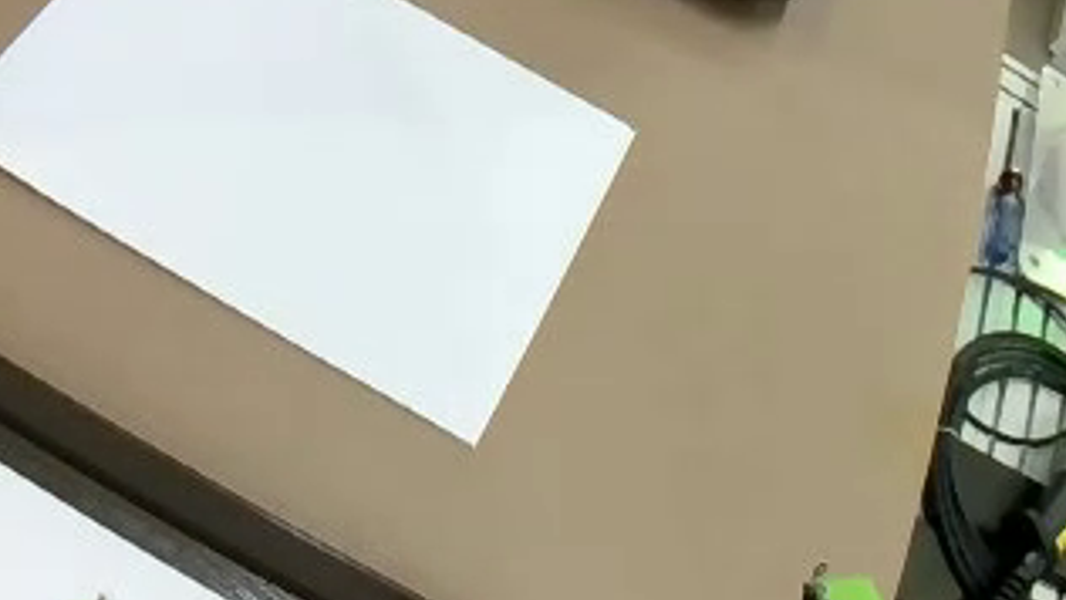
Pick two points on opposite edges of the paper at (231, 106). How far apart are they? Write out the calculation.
Real size ≈ 29.5 cm
Endpoints: (51, 5), (554, 287)
Apparent size = √((554 - 51)² + (287 - 5)²) = 577 px
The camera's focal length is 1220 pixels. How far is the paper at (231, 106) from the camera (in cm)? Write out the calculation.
Depth = focal length × real size / apparent size = 1220 × 29.5 / 577 = 62.4 cm
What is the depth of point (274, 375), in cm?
54.3
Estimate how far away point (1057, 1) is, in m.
2.20
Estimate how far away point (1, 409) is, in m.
0.50
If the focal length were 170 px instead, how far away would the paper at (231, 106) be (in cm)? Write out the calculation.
Depth = focal length × real size / apparent size = 170 × 29.5 / 577 = 8.7 cm
